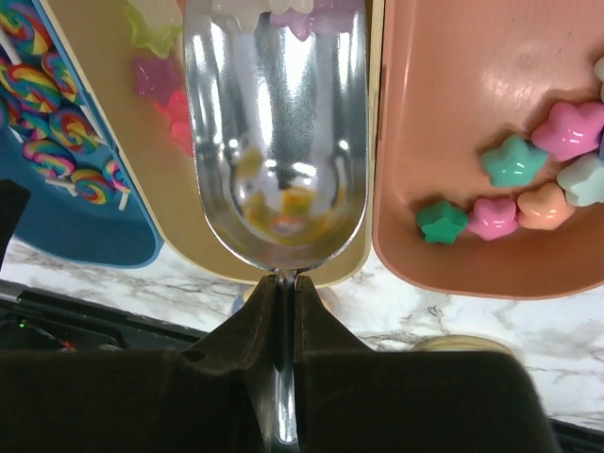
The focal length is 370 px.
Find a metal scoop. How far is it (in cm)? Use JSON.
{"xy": [277, 101], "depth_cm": 13.4}
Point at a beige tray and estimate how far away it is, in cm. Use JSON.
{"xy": [92, 28], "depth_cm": 12.3}
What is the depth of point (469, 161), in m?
0.164
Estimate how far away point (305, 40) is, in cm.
12.3
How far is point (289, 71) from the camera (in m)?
0.129
